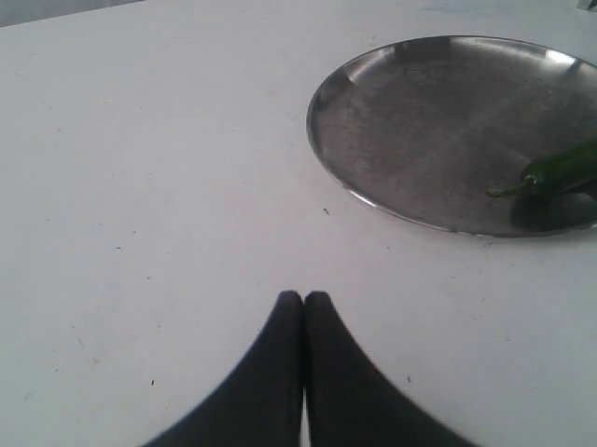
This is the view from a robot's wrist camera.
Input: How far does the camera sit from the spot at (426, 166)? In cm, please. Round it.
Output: 33
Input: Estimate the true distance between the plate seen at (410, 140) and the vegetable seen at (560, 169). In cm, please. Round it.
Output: 10
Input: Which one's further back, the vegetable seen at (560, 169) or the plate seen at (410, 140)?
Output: plate
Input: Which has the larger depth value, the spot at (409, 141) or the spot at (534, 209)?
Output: spot at (409, 141)
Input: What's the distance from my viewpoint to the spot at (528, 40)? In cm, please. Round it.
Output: 46
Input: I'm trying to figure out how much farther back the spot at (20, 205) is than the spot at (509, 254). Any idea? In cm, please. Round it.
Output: 7
